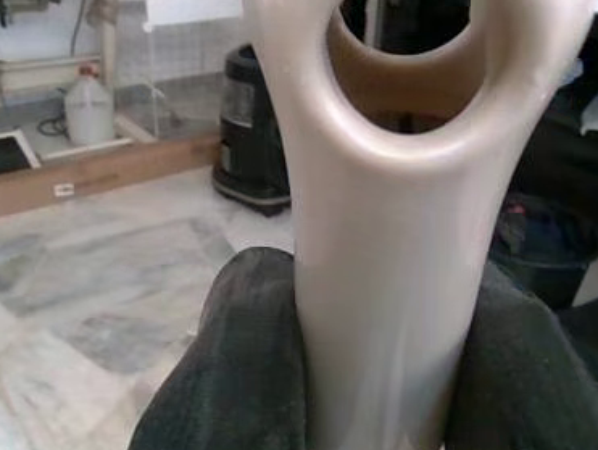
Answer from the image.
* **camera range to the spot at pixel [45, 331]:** 129.6 centimeters.
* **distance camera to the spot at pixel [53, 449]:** 104.7 centimeters.
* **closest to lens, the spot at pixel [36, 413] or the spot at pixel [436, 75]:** The spot at pixel [436, 75].
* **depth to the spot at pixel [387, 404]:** 7.7 centimeters.
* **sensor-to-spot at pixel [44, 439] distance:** 106.5 centimeters.
